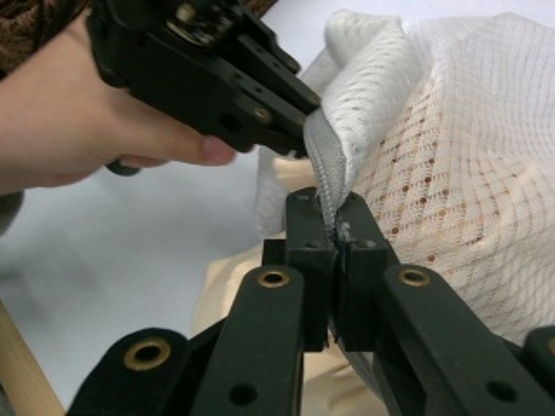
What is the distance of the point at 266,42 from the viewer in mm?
176

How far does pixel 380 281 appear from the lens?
75 millimetres

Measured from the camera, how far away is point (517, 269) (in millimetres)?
153

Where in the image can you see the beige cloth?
(236, 267)

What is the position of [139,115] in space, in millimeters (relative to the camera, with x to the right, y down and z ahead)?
(-58, -39, 162)

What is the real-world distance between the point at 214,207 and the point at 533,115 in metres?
0.22

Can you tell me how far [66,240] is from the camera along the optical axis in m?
0.32

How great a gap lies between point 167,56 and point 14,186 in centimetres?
12.4

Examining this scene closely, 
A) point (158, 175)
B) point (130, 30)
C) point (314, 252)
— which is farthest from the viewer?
point (158, 175)

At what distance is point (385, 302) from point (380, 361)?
0.55 inches

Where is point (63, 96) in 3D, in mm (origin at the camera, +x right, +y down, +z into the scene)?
(-91, -48, 164)

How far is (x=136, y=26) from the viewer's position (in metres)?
0.13

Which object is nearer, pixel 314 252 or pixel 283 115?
pixel 314 252

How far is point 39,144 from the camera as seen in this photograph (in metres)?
0.17

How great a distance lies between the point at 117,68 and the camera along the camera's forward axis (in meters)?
0.14

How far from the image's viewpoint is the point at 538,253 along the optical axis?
0.512ft

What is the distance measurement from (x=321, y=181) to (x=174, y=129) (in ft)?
0.28

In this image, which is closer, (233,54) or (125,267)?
(233,54)
